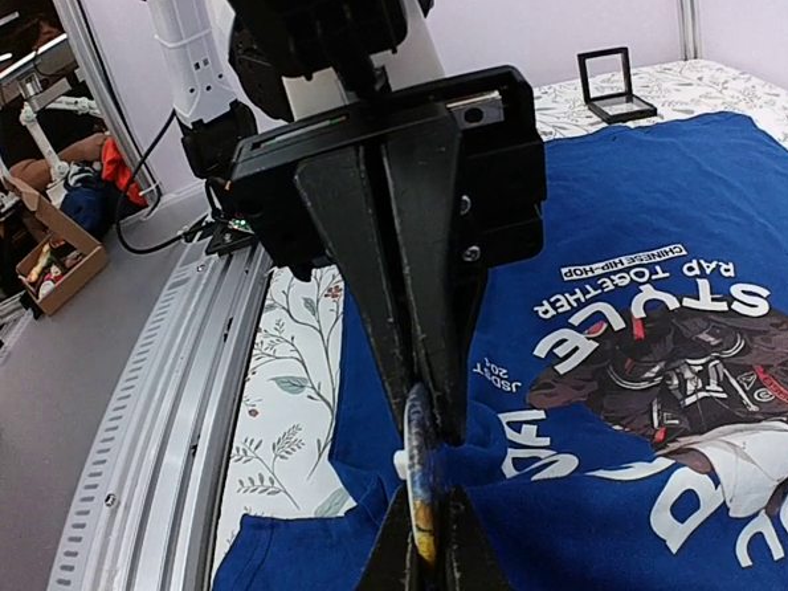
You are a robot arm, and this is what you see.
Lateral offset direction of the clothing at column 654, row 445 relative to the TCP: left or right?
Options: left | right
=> right
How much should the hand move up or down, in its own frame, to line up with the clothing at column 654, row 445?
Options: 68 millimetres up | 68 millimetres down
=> 68 millimetres down
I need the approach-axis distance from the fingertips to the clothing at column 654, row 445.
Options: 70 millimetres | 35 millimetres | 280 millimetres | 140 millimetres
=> 70 millimetres
